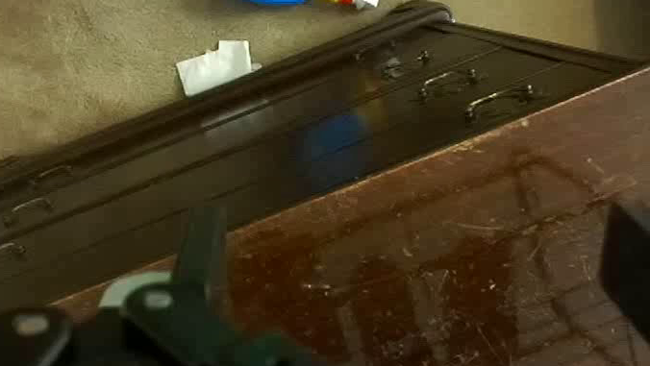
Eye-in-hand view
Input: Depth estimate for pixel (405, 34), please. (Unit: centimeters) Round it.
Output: 128
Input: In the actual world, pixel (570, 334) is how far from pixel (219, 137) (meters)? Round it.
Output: 0.56
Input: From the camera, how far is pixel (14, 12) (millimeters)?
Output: 1206
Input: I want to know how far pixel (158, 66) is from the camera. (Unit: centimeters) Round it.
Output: 128
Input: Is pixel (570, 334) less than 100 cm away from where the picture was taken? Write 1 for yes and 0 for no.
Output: 1
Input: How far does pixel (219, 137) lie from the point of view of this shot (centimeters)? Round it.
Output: 103
